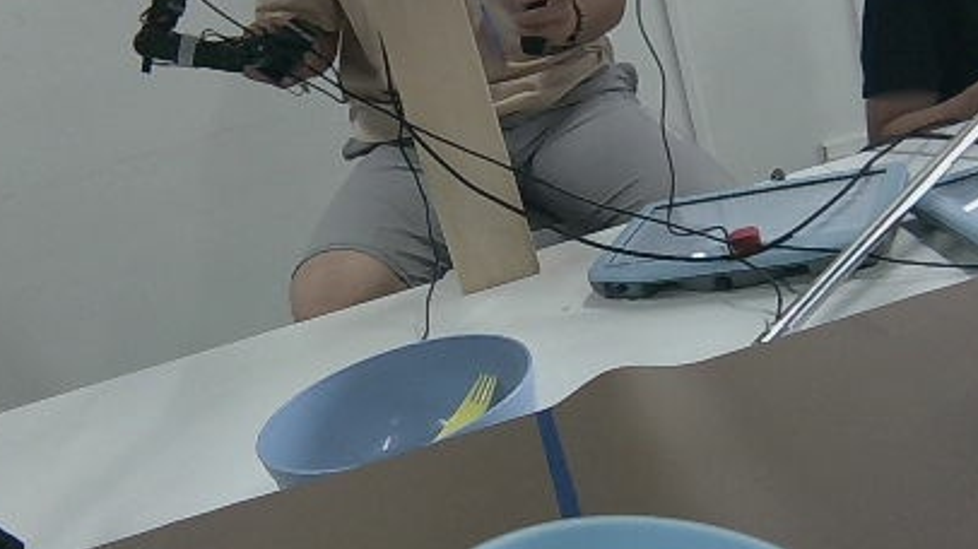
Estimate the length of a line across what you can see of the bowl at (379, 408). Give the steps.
Real span ≈ 19.5 cm
Opposite edges: (257, 446), (530, 359)
Span in the image = √((530 − 257)² + (446 − 359)²) = 287 px
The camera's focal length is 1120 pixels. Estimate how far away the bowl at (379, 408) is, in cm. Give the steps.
Depth = focal length × real span ÷ span in the image = 1120 × 19.5 ÷ 287 = 76.1 cm
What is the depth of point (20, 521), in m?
1.00
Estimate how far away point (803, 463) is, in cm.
53.2
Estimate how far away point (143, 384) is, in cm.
128.4
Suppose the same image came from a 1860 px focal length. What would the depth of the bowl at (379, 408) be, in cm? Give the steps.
Depth = focal length × real span ÷ span in the image = 1860 × 19.5 ÷ 287 = 126.4 cm
